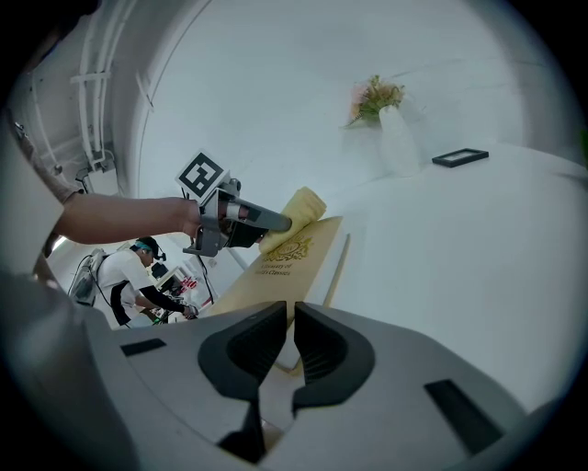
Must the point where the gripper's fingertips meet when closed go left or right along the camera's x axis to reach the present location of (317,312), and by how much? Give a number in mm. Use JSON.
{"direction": "right", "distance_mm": 23}

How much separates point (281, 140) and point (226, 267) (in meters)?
0.966

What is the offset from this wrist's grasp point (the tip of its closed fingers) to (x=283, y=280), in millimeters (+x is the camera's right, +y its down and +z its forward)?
(-5, 3, 54)

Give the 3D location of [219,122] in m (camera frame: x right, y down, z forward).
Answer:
(-0.380, -0.565, 0.553)

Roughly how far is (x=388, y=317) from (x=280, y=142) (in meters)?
0.630

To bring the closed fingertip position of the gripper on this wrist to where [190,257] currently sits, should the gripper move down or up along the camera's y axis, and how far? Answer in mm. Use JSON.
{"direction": "down", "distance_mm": 119}

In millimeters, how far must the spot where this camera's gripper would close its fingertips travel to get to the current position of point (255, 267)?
129

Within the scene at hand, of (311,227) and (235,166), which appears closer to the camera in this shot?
(311,227)

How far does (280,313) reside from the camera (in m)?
0.093

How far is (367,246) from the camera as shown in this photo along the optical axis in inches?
8.02

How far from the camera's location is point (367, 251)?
0.196 m

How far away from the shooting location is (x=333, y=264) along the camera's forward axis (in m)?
0.195

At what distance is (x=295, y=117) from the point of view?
441 mm

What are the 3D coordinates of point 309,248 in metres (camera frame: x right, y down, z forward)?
(0.022, 0.022, 0.196)

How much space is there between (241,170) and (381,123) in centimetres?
63.7

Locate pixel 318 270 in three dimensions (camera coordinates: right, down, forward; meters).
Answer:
(0.028, 0.043, 0.154)

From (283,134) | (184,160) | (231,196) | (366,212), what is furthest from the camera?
(184,160)

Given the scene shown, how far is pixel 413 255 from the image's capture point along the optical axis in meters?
0.143

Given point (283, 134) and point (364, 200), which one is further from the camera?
point (283, 134)

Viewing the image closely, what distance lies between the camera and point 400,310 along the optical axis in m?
0.105

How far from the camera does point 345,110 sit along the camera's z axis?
1.215 feet

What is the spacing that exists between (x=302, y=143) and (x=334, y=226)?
0.435 m

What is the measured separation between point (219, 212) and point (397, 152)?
18.79 inches

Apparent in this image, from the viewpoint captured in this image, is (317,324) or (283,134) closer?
(317,324)

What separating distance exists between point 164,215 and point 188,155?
897 millimetres

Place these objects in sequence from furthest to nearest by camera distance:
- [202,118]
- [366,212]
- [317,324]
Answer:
[202,118]
[366,212]
[317,324]

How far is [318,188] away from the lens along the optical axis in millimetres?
565
